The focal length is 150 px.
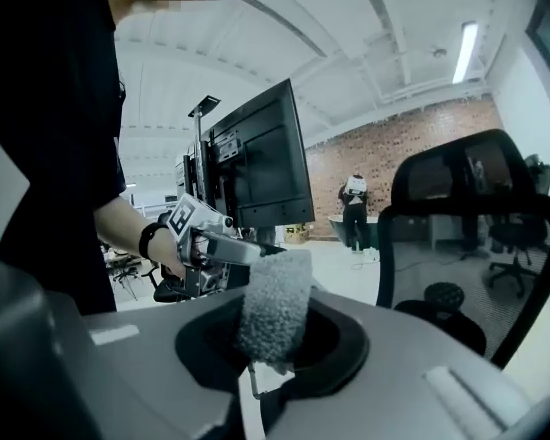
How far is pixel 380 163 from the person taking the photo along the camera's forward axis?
8.366ft

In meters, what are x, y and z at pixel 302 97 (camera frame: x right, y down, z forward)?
(0.484, -2.160, 2.167)

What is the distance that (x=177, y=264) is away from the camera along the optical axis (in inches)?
9.59

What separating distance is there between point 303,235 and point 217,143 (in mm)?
3648

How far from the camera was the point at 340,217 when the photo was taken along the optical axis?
10.327 feet

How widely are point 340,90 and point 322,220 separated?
2925 millimetres

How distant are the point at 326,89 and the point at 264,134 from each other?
239.5cm

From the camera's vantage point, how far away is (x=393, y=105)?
1.995 meters

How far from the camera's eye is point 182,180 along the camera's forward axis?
96.8 cm

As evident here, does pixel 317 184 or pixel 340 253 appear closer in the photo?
pixel 340 253

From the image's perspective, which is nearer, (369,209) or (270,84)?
(270,84)

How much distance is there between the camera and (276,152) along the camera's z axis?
65.0 cm

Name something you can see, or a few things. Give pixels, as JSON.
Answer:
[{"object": "cloth", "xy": [274, 304]}]

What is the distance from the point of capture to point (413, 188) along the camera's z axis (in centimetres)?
31.6

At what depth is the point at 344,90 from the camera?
196.4cm

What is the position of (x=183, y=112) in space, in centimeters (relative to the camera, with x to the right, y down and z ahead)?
(-158.4, -181.3, 199.4)

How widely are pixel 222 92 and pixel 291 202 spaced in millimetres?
2349

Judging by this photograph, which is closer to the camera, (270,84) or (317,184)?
(270,84)
